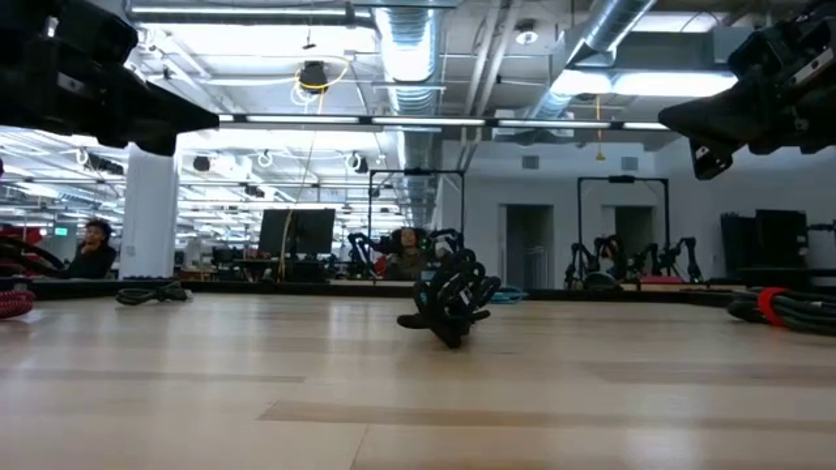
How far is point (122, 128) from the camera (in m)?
0.35
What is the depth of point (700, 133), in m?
0.39
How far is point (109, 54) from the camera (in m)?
0.38
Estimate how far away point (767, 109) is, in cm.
34.5
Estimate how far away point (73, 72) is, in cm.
34.6
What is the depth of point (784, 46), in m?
0.37
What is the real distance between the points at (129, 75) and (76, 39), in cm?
4.8
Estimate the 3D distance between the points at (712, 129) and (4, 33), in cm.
60.9
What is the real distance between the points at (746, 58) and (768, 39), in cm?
2.9
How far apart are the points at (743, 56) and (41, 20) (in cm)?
64.2
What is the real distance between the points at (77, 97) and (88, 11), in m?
0.08
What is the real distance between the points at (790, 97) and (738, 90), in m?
0.04
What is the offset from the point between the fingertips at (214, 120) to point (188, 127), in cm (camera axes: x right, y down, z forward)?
-1.8, 0.9, -1.1
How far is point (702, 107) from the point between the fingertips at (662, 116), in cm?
3.0
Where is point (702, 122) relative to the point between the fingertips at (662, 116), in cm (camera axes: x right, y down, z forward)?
2.4, 0.9, -1.8
